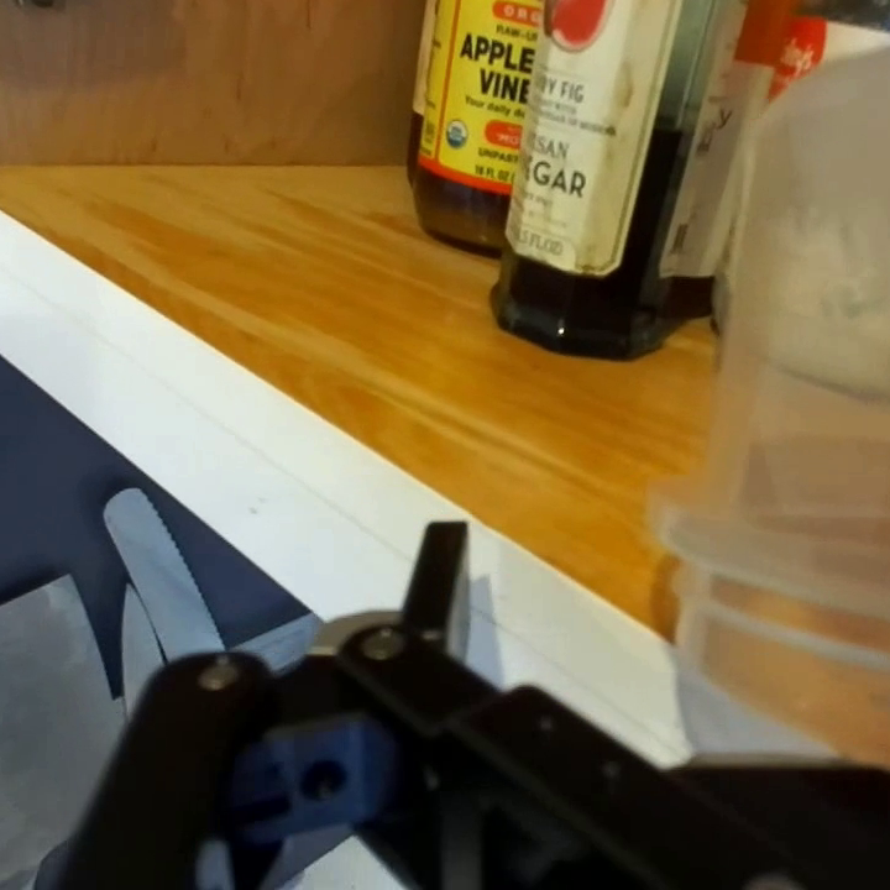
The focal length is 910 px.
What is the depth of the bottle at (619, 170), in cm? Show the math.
True span ≈ 4.3 cm
Opposite edges: (523, 153), (679, 182)
Apparent span = √((679 - 523)² + (182 - 153)²) = 159 px
Distance = focal length × true span / apparent span = 910 × 4.3 / 159 = 24.6 cm
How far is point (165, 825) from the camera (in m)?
0.084
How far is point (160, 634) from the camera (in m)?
0.483
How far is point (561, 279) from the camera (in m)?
0.253
